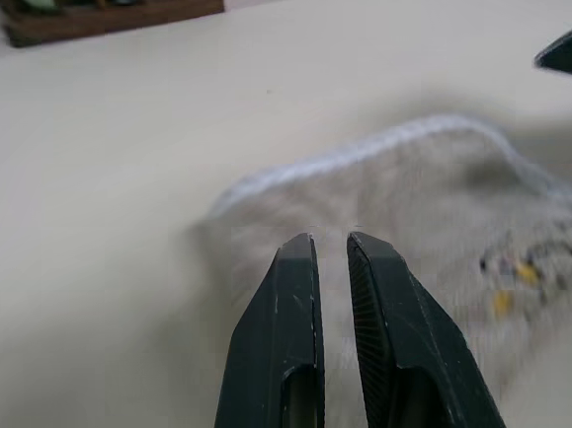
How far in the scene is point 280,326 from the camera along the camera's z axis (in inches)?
2.54

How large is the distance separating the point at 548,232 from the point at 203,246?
0.557ft

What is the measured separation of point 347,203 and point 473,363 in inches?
5.53

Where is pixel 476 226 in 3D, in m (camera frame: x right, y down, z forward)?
(0.096, 0.006, 0.194)

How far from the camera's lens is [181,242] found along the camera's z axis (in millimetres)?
182

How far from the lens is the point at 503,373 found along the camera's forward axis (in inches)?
5.58

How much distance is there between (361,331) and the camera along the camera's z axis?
7.7cm

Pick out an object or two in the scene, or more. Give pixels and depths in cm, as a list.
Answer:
- towel [423,200]: 20.5 cm

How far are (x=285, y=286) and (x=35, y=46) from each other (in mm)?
411

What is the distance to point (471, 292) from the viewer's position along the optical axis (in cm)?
16.5

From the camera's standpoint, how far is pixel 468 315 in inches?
6.20

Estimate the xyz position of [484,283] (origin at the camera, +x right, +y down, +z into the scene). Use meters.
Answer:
(0.087, 0.031, 0.168)

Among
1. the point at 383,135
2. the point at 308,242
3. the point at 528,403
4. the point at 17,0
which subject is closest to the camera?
the point at 308,242

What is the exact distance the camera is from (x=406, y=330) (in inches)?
2.50

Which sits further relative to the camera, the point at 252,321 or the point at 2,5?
the point at 2,5

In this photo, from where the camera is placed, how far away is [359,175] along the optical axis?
0.212 m

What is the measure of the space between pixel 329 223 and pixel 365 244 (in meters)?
0.100

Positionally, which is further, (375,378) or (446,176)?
(446,176)
